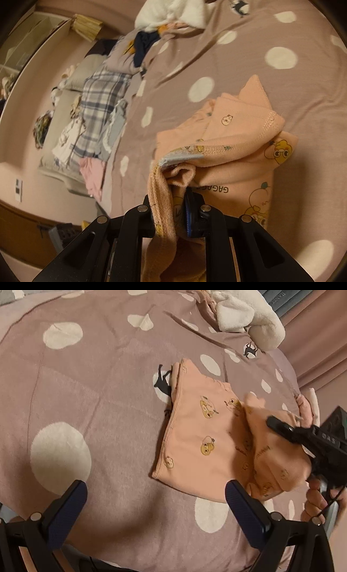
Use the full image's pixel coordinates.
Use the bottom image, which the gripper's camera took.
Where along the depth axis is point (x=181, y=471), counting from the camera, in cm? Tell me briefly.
That's 18.9 centimetres.
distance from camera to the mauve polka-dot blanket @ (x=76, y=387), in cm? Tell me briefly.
About 16.3 centimetres from the camera.
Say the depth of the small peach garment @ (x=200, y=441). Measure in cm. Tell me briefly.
It's roughly 22.4 centimetres from the lens.
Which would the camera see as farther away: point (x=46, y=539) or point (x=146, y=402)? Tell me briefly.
Point (x=146, y=402) is the farther one.
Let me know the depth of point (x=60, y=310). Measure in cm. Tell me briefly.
Its depth is about 18.8 centimetres.
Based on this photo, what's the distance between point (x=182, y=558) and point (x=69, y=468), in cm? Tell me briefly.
Approximately 16.8 centimetres.
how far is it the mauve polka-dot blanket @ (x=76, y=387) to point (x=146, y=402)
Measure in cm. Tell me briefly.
It's about 9.1 centimetres.
